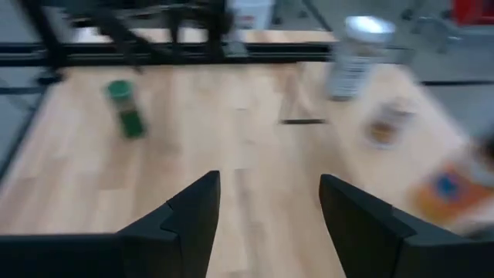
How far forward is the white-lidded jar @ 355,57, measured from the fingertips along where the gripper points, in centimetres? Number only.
24.0
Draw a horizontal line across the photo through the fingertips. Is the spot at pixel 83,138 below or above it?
Above.
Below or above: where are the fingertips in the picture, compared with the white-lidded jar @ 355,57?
Below.
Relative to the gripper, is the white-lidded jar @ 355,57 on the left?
No.
